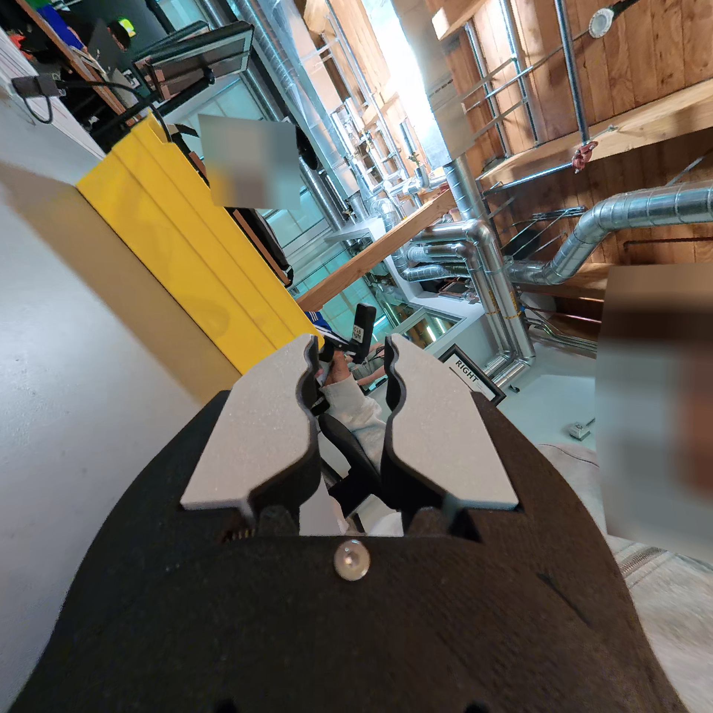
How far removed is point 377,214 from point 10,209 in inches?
188.97

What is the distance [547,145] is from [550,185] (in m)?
0.397

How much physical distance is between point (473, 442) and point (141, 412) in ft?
0.528

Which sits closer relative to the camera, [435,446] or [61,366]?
[435,446]

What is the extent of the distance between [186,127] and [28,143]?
161.05 inches

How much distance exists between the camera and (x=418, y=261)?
413.4 cm

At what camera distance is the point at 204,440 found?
0.076m

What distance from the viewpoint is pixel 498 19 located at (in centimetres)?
232.0

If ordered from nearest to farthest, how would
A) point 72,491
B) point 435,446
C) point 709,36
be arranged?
point 435,446, point 72,491, point 709,36

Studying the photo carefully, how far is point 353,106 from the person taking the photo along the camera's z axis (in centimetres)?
391.8

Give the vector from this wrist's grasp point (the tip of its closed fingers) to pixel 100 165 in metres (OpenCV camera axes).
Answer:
(-0.239, -0.170, 0.136)

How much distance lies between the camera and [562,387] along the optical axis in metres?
2.894

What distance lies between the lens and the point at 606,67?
1.977 m

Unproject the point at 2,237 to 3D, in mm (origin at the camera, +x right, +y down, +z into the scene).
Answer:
(-180, -61, 152)

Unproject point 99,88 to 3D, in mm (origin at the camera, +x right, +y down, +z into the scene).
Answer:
(-2037, -2128, 2373)

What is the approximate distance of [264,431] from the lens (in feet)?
0.258

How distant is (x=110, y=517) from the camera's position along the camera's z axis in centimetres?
6.0

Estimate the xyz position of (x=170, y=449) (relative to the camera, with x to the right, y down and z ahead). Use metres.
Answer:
(-0.046, 0.023, 0.074)

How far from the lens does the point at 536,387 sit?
307.0cm

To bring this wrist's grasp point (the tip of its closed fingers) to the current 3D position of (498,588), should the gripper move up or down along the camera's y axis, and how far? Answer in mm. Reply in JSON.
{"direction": "down", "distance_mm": 45}

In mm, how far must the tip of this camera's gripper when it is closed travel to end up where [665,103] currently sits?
2830

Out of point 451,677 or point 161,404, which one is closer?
point 451,677

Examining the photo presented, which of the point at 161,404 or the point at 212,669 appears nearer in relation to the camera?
the point at 212,669

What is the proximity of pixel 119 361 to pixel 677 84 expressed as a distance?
3065 millimetres

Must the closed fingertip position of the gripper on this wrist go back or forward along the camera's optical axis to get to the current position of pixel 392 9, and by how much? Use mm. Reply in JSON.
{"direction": "forward", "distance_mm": 1904}

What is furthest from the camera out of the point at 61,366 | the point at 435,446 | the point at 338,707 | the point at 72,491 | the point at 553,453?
the point at 553,453

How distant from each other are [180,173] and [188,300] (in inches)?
4.82
